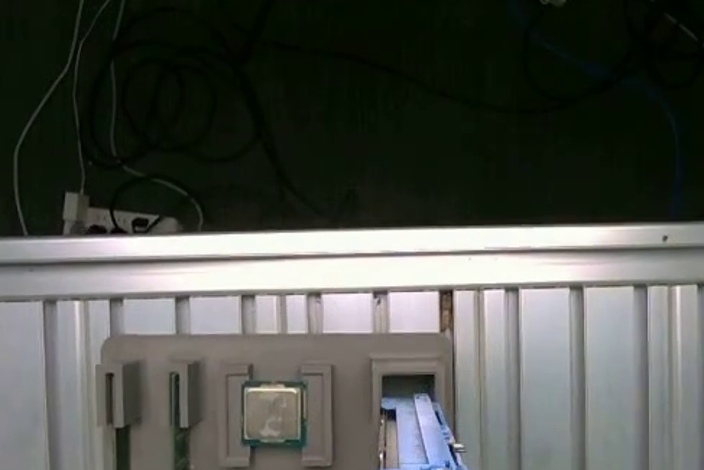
Would it be wrong to deny that the disk is to the left of the CPU chip seen at column 273, row 414, from the camera's perspective?
A) yes B) no
B)
If the image is turned a quarter turn counterclockwise, does the disk end up higher or lower than the CPU chip seen at column 273, row 414?
A) higher B) lower
A)
To centre the grey holder tray seen at column 203, row 368 in the frame, would a left or right pan of the camera help?
A) right B) left
B)
